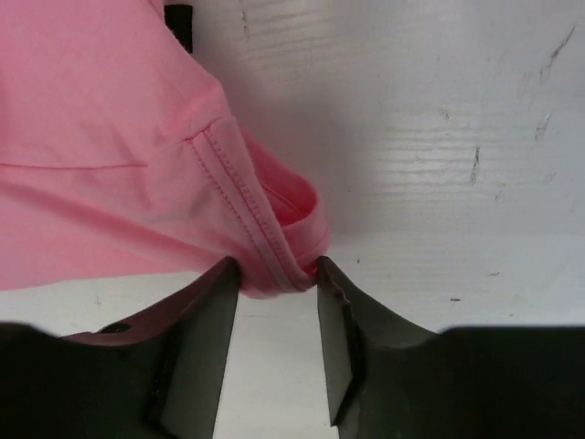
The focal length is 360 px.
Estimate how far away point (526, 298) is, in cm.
16.7
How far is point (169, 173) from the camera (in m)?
0.139
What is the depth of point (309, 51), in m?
0.129
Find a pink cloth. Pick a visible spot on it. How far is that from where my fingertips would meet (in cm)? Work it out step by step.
Where the fingertips would meet: at (277, 265), depth ≈ 14.9 cm
Pink cloth: at (132, 174), depth ≈ 14.8 cm
Forward = object depth - fingertip depth = 14.8 - 14.9 = -0.1 cm
Right of the fingertips ≈ -6.0 cm
Down from the fingertips ≈ -3.8 cm
Total distance = √(forward² + right² + down²) = √((-0.1)² + (-6.0)² + (-3.8)²) = 7.1 cm
